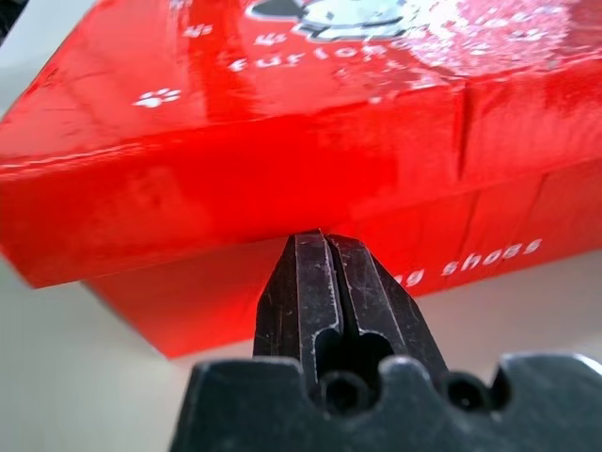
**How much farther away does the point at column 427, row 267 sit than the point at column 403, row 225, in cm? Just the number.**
2.3

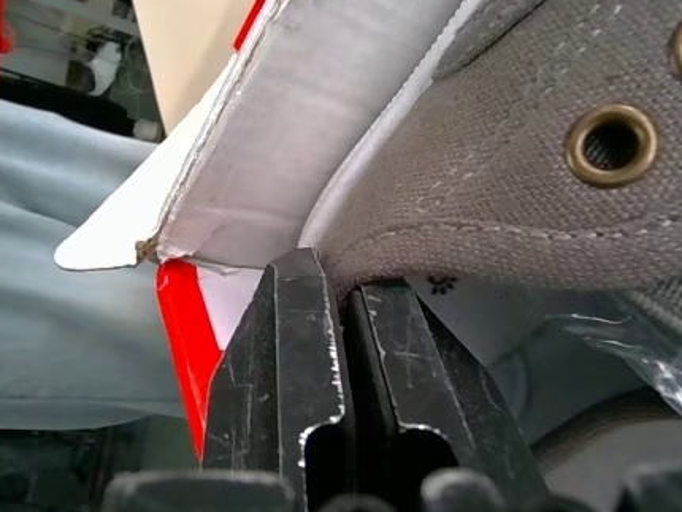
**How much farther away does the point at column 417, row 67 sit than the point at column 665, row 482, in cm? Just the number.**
4.9

